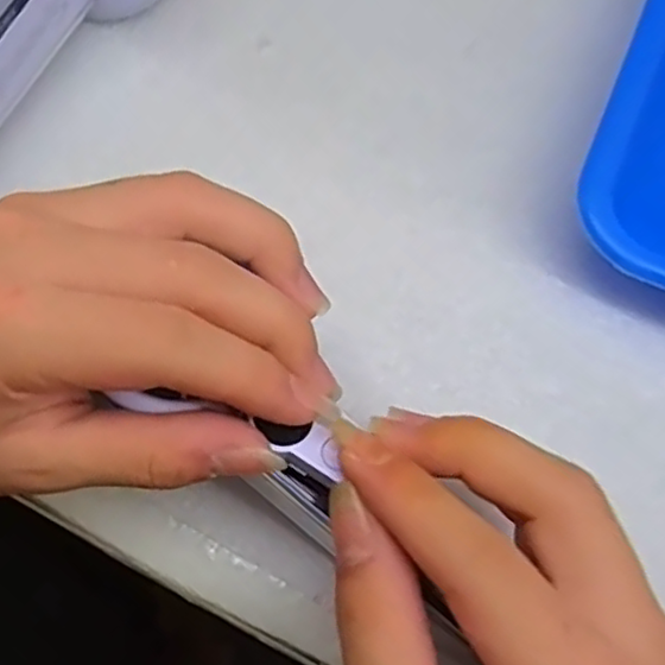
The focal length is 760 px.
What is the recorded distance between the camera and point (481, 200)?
0.30m

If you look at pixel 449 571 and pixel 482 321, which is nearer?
pixel 449 571

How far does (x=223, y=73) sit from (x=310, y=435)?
164 millimetres

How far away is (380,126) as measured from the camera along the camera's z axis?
310mm

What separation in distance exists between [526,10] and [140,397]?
239 mm

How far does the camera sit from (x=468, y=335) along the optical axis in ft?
0.93

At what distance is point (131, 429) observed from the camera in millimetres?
190

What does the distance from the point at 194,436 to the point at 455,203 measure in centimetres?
15.6

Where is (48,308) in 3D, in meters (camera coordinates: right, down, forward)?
(-0.064, -0.005, 0.167)

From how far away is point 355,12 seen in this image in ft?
1.07

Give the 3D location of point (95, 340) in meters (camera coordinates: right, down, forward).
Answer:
(-0.053, 0.002, 0.166)

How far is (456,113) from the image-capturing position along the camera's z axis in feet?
1.04

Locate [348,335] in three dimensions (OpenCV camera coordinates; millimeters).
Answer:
(4, 2, 275)

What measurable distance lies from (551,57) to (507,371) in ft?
0.44

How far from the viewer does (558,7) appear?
0.34 m

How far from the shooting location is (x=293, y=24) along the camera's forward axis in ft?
1.05

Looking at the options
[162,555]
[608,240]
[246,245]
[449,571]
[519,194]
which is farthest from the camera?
[519,194]

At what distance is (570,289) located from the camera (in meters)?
0.30

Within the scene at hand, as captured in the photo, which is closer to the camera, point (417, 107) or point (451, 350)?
point (451, 350)

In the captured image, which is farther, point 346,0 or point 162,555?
point 346,0

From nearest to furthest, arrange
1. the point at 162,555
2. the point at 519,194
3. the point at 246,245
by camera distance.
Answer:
the point at 246,245
the point at 162,555
the point at 519,194

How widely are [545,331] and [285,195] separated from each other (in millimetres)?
107

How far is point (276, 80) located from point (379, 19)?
2.09 inches
